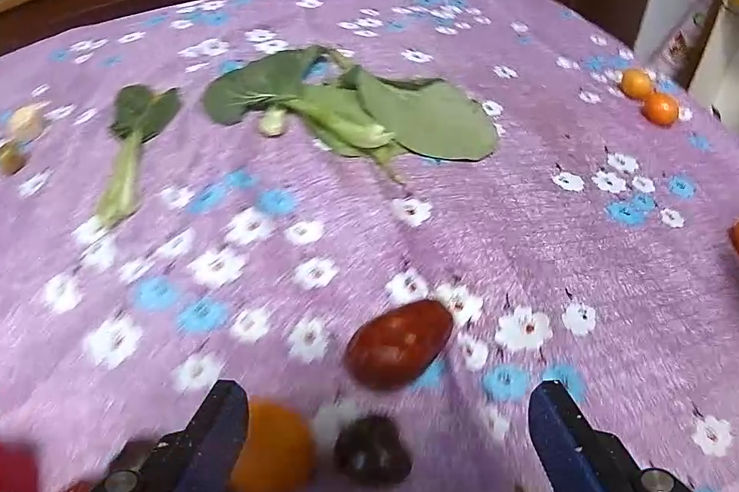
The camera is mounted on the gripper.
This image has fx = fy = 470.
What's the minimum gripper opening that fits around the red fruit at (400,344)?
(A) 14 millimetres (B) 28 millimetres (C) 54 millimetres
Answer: B
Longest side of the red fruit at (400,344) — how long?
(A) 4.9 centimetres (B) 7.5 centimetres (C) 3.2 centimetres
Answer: A
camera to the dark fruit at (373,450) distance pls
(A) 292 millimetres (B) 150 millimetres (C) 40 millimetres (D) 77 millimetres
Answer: B
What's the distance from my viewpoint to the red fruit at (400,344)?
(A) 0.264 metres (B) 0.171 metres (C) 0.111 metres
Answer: B
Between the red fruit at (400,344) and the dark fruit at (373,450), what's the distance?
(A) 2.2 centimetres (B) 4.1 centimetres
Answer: B
